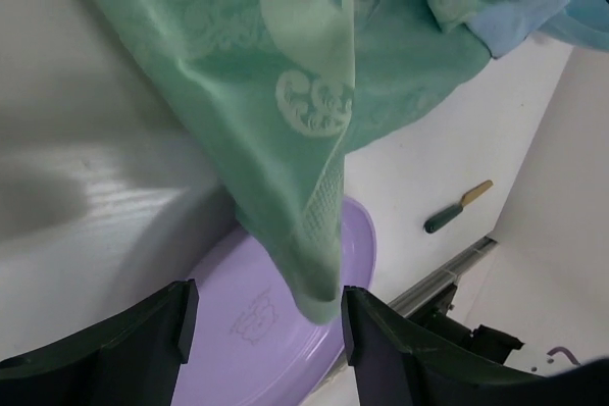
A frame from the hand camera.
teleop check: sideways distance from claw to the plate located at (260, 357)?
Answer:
1 cm to the left
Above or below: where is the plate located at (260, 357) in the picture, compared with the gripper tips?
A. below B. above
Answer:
A
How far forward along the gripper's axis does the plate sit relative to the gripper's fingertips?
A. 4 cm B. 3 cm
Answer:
A
